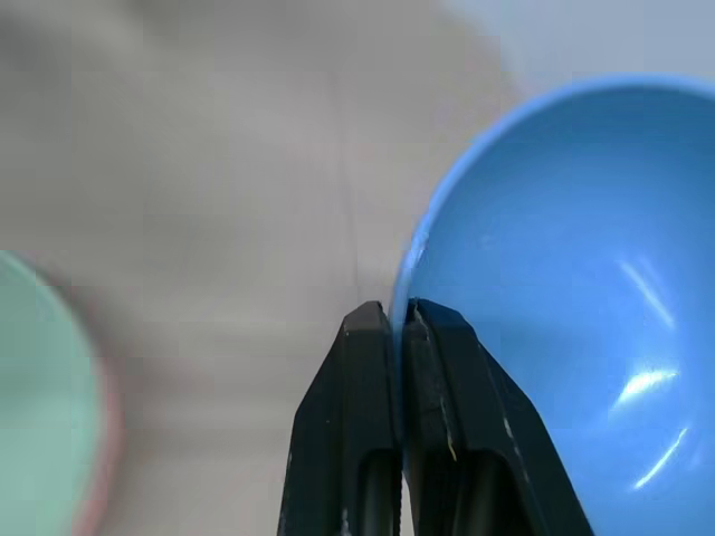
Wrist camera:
The depth of the spot at 648,486 is 0.128 m.
The z-distance from the camera to the spot at 480,259 is 0.116 m.
From the viewpoint of this photo, the spot at 646,332 is 0.132 m away.
The depth at the spot at 585,256 is 0.125 m.
The estimated depth of the spot at 518,230 from the camera is 0.118 m.
Going straight from the spot at 554,372 to the spot at 646,332 covers 0.032 m.
